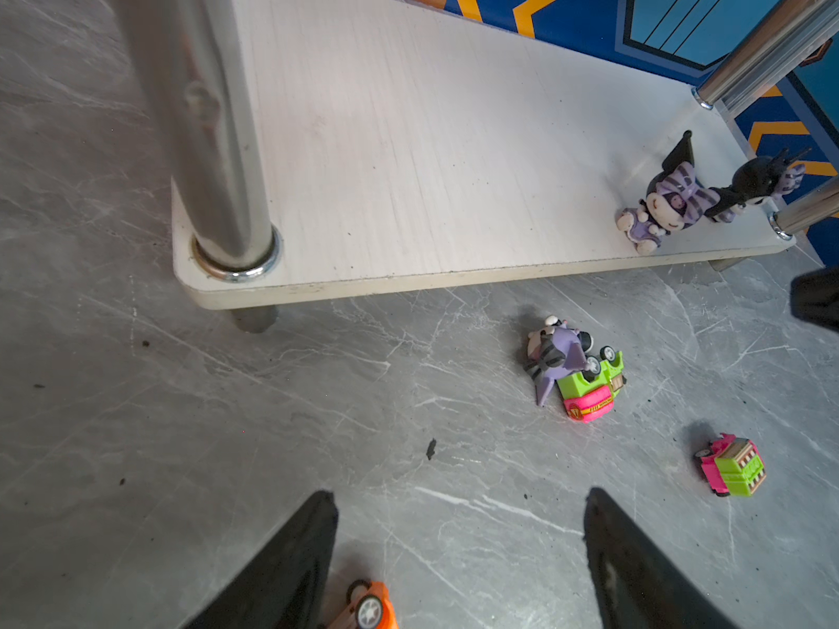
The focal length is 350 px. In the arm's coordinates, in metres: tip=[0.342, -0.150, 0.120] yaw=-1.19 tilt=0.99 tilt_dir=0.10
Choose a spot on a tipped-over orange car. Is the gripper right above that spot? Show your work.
Tipped-over orange car: pixel (369, 605)
Going straight down, the gripper lands at: (376, 506)
Offset right in the picture ≈ -0.005 m
Offset up in the picture ≈ -0.034 m
Picture right, in the arm's axes = (cos(yaw), sin(yaw)) = (cos(-1.19), sin(-1.19)) = (0.372, -0.928)
Picture up, in the arm's axes = (-sin(yaw), cos(yaw)) = (0.928, 0.372)
Move = offset right × picture right + offset up × picture up = -0.005 × (0.372, -0.928) + (-0.034) × (0.928, 0.372) = (-0.033, -0.008) m
Goal = tip + move = (0.342, -0.150) + (-0.033, -0.008) = (0.309, -0.158) m
Length of the move = √((-0.033)² + (-0.008)²) = 0.034 m
Lined up (within 0.02 m)? 0.034 ≥ 0.02, so no
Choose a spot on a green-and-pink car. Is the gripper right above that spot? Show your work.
Green-and-pink car: pixel (590, 390)
Going straight down, the gripper lands at: (376, 506)
Offset right in the picture ≈ 0.133 m
Offset up in the picture ≈ 0.062 m
Picture right, in the arm's axes = (cos(yaw), sin(yaw)) = (cos(-1.19), sin(-1.19)) = (0.372, -0.928)
Picture up, in the arm's axes = (-sin(yaw), cos(yaw)) = (0.928, 0.372)
Move = offset right × picture right + offset up × picture up = 0.133 × (0.372, -0.928) + 0.062 × (0.928, 0.372) = (0.107, -0.100) m
Goal = tip + move = (0.342, -0.150) + (0.107, -0.100) = (0.449, -0.250) m
Length of the move = √(0.107² + (-0.100)²) = 0.146 m
Lined up (within 0.02 m)? 0.146 ≥ 0.02, so no
